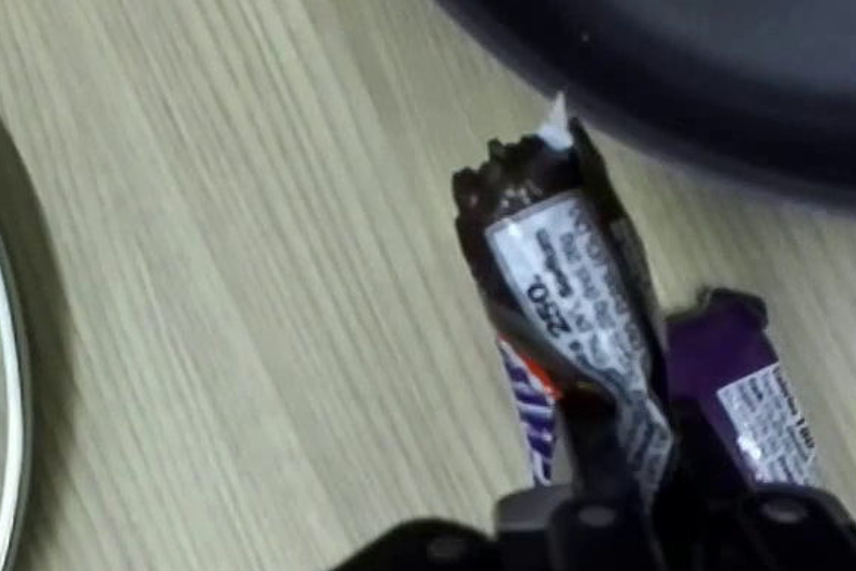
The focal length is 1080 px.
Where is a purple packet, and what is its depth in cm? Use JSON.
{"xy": [724, 362], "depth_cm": 24.5}
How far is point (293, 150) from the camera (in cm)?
27.3
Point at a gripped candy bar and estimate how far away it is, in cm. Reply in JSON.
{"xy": [547, 230], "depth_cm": 15.5}
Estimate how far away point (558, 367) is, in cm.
15.9
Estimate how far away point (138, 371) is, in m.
0.287
